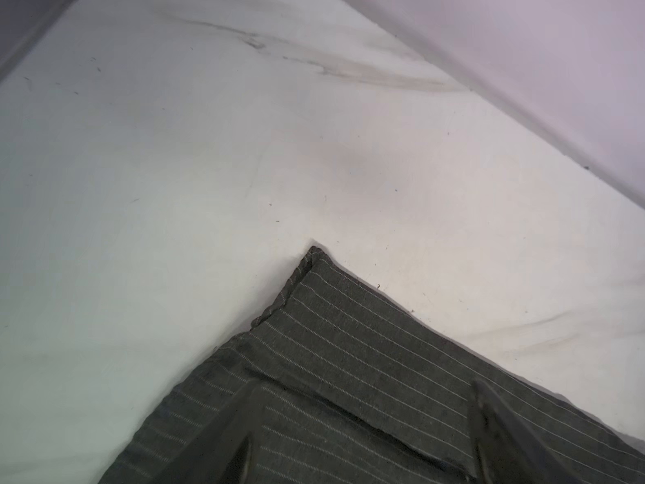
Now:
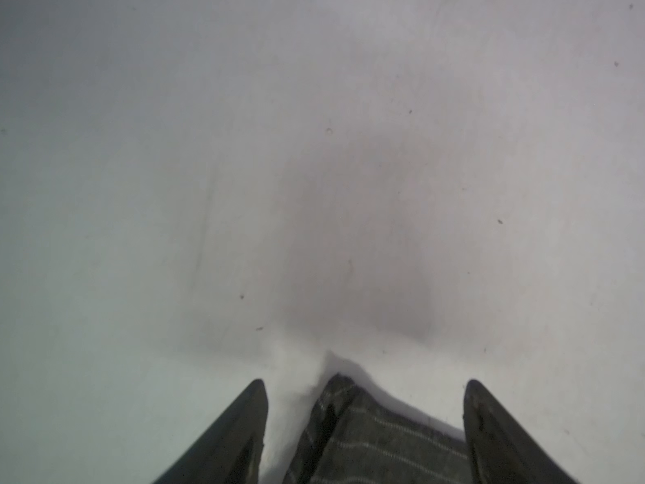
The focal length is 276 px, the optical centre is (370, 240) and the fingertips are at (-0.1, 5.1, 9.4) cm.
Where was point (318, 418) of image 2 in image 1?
[303, 265]
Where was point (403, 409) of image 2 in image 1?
[345, 268]
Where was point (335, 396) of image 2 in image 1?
[312, 254]
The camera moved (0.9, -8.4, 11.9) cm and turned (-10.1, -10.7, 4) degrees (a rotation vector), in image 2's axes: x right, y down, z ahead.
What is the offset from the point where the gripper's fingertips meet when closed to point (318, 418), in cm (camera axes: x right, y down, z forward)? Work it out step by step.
Same point in image 1: (303, 265)
Lens distortion: small
With the camera's turn undone = (303, 265) rotated by (10.1, 10.7, -4) degrees = (356, 219)
Disparity in y = 219 - 418 = -199 px
Pixels from centre = 219 - 240 = -21 px
Depth = (focal length * move down - pixels from centre * move ahead) / disparity = (276 * (-8.4) - (-21) * 11.9) / (-199) = (-2318.4 - (-249.9)) / (-199) = -2068.5 / (-199) = 10.4 cm
Right of the camera ≈ -1.9 cm
Down from the camera ≈ 6.3 cm
From the fingertips = (right, down, depth) - fingertips = (-1.9, 6.3, 10.4) - (-0.1, 5.1, 9.4) = (-1.8, 1.2, 1.0) cm
Would closing now pinch that exact spot? maybe
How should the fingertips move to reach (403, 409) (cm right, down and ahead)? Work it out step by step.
Same point in image 1: (345, 268)
Lens distortion: small
With the camera's turn undone = (345, 268) rotated by (10.1, 10.7, -4) degrees = (397, 219)
Disparity in y = 219 - 409 = -190 px
Pixels from centre = 219 - 240 = -21 px
Depth = (focal length * move down - pixels from centre * move ahead) / disparity = (276 * (-8.4) - (-21) * 11.9) / (-190) = (-2318.4 - (-249.9)) / (-190) = -2068.5 / (-190) = 10.9 cm
Right of the camera ≈ 1.3 cm
Down from the camera ≈ 6.3 cm
From the fingertips = (right, down, depth) - fingertips = (1.3, 6.3, 10.9) - (-0.1, 5.1, 9.4) = (1.4, 1.2, 1.5) cm
Would closing now pinch that exact spot? maybe
